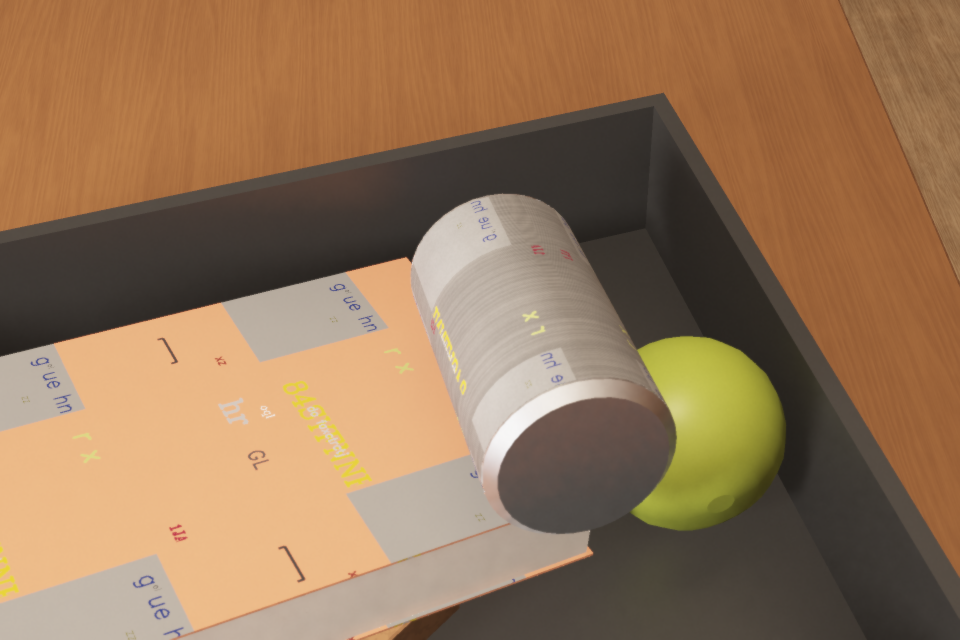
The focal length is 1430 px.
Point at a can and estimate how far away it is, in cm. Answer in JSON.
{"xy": [539, 368], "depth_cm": 45.4}
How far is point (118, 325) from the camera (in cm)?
62.0
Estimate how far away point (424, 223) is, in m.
0.63
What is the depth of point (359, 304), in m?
0.58
